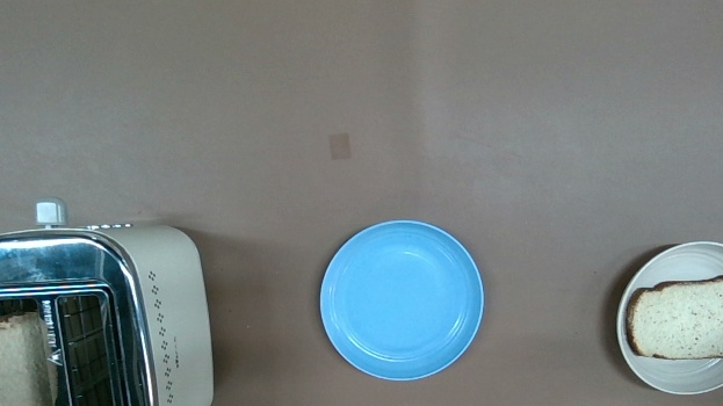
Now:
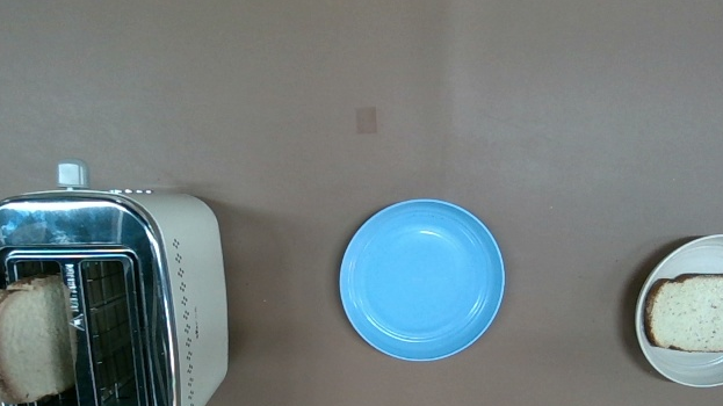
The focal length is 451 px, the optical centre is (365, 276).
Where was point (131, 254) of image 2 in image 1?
[106, 288]
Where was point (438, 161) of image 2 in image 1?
[412, 183]
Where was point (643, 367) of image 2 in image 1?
[629, 376]
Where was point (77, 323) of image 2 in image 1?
[55, 358]
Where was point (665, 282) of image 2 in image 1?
[644, 291]
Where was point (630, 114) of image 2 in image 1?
[598, 128]
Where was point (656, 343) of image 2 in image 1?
[639, 353]
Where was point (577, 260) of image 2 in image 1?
[555, 273]
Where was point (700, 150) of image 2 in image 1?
[668, 160]
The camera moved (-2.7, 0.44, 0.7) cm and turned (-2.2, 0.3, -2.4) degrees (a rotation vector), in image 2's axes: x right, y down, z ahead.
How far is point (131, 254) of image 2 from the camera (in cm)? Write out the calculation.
In image 1: (106, 288)
Lens distortion: small
Without the rotation = (106, 288) rotated by (2.2, -0.3, 2.4) degrees = (103, 260)
Parallax in x = 103 - 131 = -28 px
Pixels from centre = 103 - 365 = -262 px
Depth = (focal length × move right - pixels from centre × move ahead) / parallax = (451 × (-2.7) - (-262) × 0.7) / (-28) = (-1217.7 - (-183.4)) / (-28) = -1034.3 / (-28) = 36.9 cm
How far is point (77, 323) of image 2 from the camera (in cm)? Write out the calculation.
In image 1: (55, 358)
Lens distortion: small
Without the rotation = (55, 358) rotated by (2.2, -0.3, 2.4) degrees = (50, 327)
Parallax in x = 50 - 77 = -27 px
Pixels from centre = 50 - 365 = -315 px
Depth = (focal length × move right - pixels from centre × move ahead) / parallax = (451 × (-2.7) - (-315) × 0.7) / (-27) = (-1217.7 - (-220.5)) / (-27) = -997.2 / (-27) = 36.9 cm
